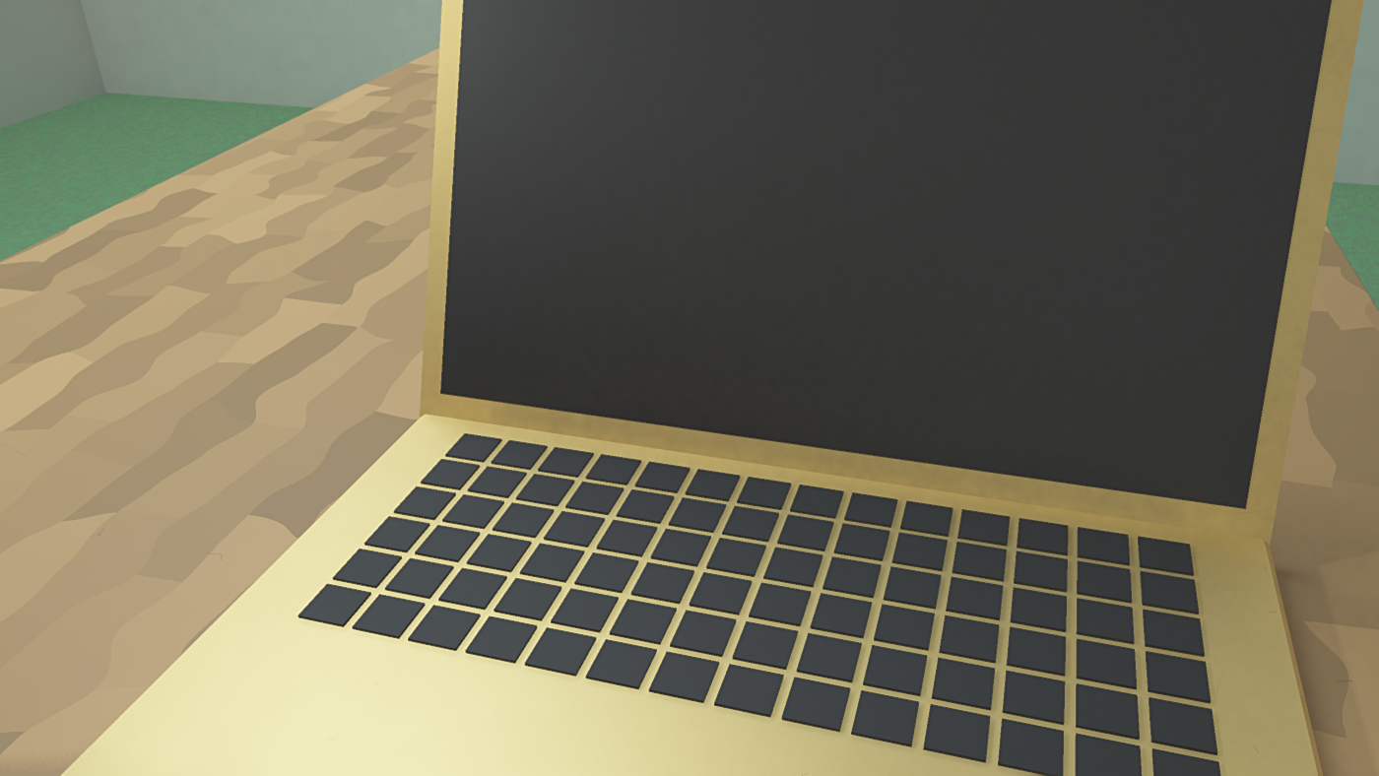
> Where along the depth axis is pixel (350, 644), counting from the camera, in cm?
I'd say 33.2 cm.
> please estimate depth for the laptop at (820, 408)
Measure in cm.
Approximately 40.4 cm.
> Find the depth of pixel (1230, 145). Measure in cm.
Roughly 35.6 cm.
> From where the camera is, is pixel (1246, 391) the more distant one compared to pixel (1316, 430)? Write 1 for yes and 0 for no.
0
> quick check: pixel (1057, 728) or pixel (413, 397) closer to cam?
Pixel (1057, 728) is nearer the lens.
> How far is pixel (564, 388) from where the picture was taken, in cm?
It's about 43.1 cm away.
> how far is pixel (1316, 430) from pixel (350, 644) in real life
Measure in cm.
Just about 37.6 cm.
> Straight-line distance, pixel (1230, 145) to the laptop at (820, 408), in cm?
Around 15.9 cm.
